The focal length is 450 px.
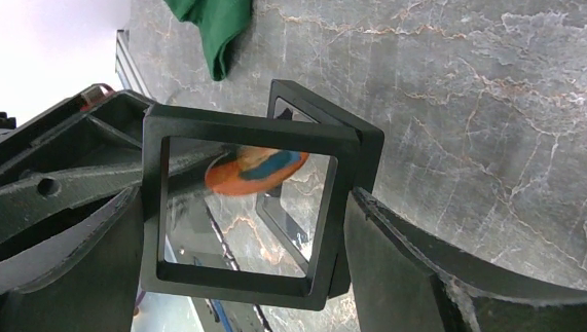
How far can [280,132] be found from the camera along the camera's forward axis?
0.452ft

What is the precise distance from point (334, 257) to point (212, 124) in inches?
2.56

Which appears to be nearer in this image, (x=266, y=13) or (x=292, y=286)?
(x=292, y=286)

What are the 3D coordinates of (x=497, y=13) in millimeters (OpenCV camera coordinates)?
(68, -51, 153)

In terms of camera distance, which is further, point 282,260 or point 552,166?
point 282,260

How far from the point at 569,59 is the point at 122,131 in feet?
0.599

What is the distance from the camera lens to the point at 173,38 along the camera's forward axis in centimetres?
46.2

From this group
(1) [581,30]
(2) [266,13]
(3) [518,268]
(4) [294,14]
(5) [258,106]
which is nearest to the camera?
(1) [581,30]

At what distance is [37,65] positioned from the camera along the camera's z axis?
0.687m

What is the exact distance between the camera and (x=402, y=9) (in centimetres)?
18.8

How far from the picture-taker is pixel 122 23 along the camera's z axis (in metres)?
0.719

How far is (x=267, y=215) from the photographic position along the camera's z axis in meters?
0.166

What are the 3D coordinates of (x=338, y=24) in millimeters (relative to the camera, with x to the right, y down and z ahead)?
(22, -71, 223)

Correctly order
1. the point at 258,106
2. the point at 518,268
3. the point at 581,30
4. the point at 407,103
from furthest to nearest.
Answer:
the point at 258,106
the point at 407,103
the point at 518,268
the point at 581,30

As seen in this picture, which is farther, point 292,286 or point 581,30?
point 292,286

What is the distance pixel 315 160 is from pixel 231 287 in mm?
55

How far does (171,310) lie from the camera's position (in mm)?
554

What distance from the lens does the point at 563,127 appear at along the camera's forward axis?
140mm

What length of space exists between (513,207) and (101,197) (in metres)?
0.152

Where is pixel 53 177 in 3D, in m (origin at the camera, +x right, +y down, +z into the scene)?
(-0.096, 0.005, 0.169)

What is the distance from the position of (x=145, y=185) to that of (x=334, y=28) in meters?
0.133

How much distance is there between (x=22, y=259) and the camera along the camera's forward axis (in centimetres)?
8.4

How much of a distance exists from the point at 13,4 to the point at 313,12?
23.43 inches
